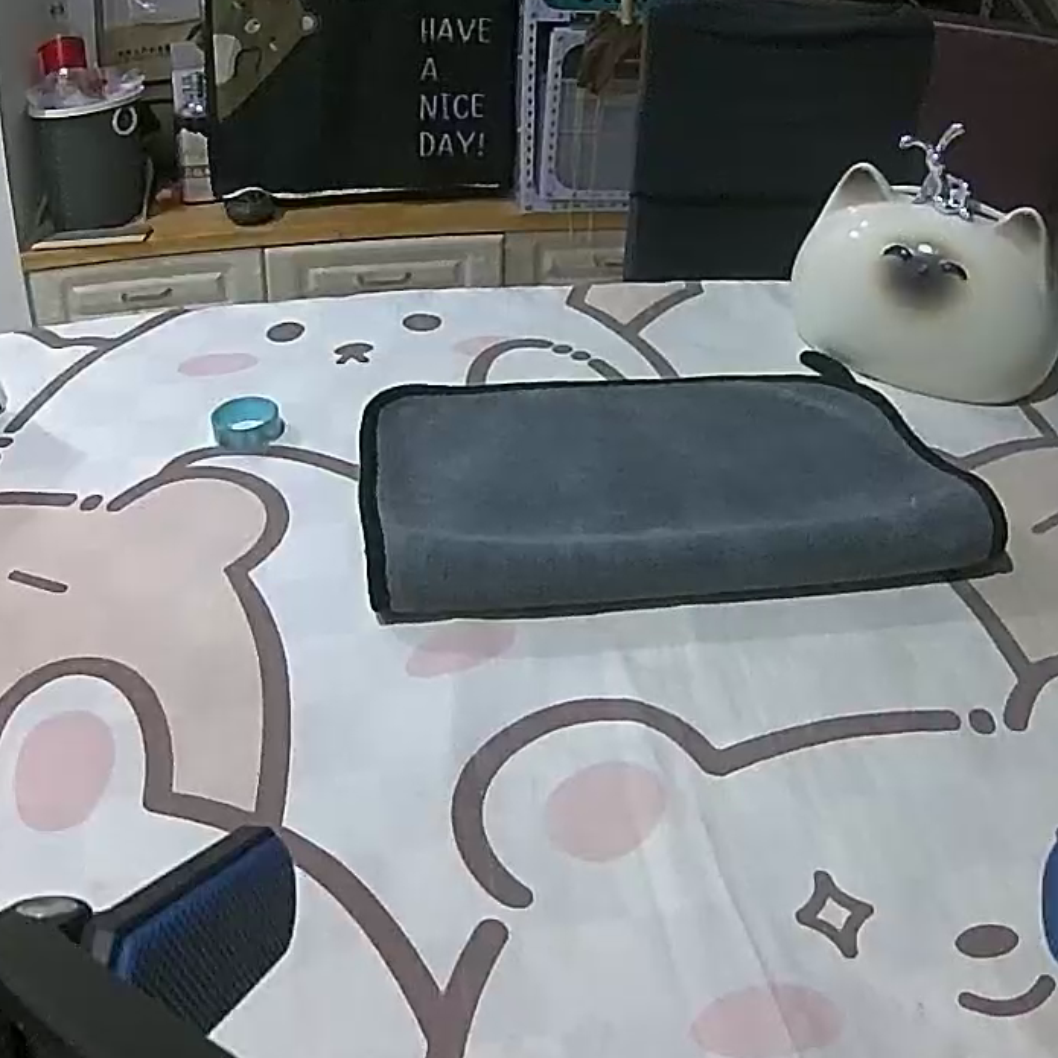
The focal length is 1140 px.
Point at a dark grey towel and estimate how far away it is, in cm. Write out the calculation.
Position in the image: (701, 489)
Edges: (363, 505), (982, 485)
Apparent size = √((982 − 363)² + (505 − 485)²) = 619 px
Real size ≈ 29.5 cm
Distance from the camera = focal length × real size ÷ apparent size = 1140 × 29.5 ÷ 619 = 54.3 cm
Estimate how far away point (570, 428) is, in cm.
59.5
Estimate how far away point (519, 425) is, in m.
0.590
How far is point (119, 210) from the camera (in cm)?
201.4
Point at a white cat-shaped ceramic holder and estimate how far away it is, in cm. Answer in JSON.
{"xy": [929, 289], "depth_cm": 64.2}
